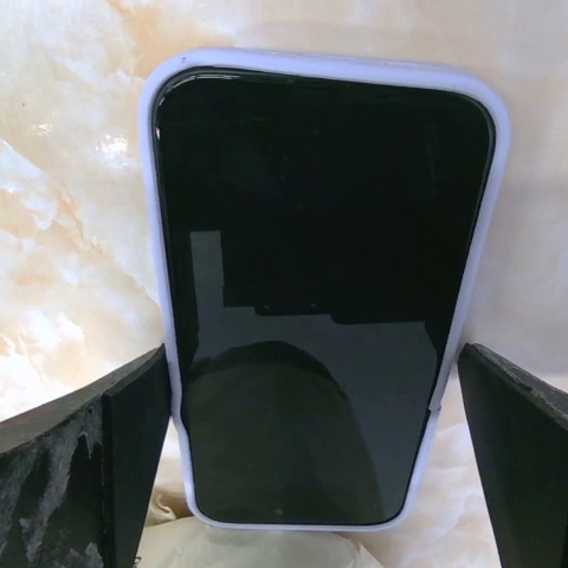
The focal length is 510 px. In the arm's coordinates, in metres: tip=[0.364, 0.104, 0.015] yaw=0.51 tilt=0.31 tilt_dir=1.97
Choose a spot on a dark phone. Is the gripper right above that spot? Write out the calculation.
Dark phone: at (321, 172)
Where the gripper would land: (316, 358)
Error right in the image ≈ 0.001 m
Error up in the image ≈ 0.058 m
Image right, in the arm's axes = (cos(yaw), sin(yaw)) = (cos(0.51), sin(0.51)) = (0.873, 0.488)
Image up, in the arm's axes = (-sin(yaw), cos(yaw)) = (-0.488, 0.873)
Move = error right × image right + error up × image up = 0.001 × (0.873, 0.488) + 0.058 × (-0.488, 0.873) = (-0.027, 0.051) m
New position = tip + move = (0.364, 0.104) + (-0.027, 0.051) = (0.337, 0.155) m
Length of the move = √((-0.027)² + 0.051²) = 0.058 m
Lined up (within 0.02 m)? 0.058 ≥ 0.02, so no
